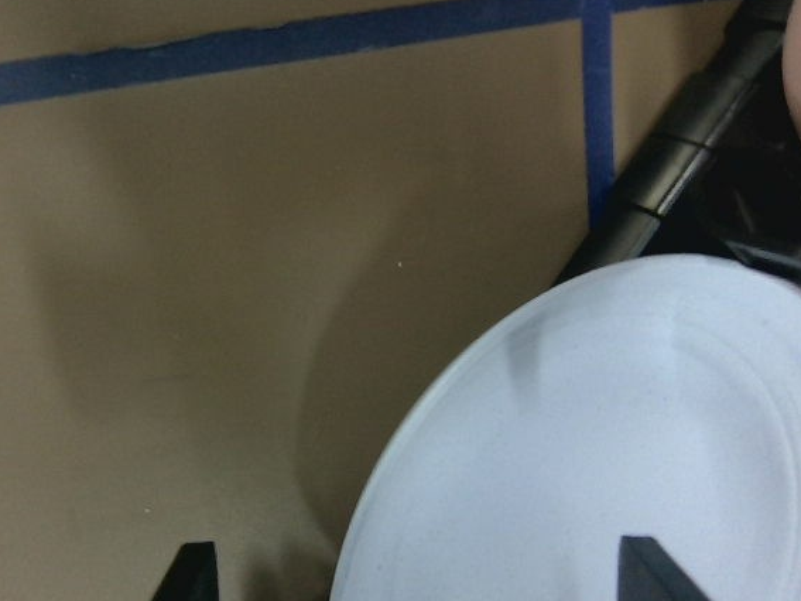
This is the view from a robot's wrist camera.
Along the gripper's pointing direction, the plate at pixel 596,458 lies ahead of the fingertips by 5.0 cm.
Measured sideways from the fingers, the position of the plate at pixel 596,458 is 6.2 cm to the right.
